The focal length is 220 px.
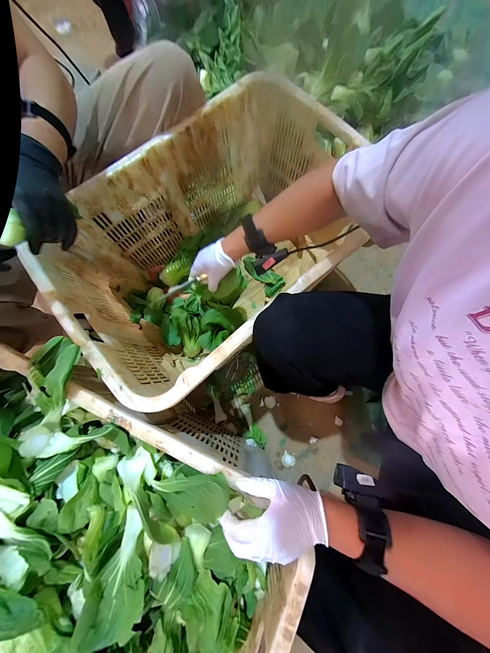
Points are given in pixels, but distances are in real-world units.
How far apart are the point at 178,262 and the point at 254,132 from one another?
1.362 feet

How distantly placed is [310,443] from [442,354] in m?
0.544

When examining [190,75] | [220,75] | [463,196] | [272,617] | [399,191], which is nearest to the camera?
[463,196]

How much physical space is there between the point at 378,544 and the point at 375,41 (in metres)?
1.122

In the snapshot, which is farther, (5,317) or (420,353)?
(5,317)

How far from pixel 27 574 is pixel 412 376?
22.81 inches

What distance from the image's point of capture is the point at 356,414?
0.575m

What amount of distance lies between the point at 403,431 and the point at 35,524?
56.8 centimetres

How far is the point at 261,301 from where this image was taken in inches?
29.44

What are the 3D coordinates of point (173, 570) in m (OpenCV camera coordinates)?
(-0.100, 0.343, 0.309)

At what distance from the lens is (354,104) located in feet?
2.016

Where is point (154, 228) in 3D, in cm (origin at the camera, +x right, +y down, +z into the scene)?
(-25.5, -27.7, 61.8)

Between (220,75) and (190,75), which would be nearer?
(190,75)

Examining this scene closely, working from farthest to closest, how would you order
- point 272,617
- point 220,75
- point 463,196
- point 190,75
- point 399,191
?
point 220,75 > point 190,75 > point 272,617 > point 399,191 > point 463,196

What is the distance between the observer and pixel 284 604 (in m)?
0.292

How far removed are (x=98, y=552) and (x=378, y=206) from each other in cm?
56.3

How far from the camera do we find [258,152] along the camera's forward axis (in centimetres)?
63.4

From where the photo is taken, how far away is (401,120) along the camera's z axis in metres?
0.822

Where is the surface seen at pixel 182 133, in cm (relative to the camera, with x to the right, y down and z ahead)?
(-13.5, -41.6, 47.3)

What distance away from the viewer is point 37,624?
291mm

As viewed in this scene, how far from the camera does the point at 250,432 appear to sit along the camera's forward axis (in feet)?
2.129

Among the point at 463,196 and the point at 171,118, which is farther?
the point at 171,118

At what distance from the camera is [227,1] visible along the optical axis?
737mm
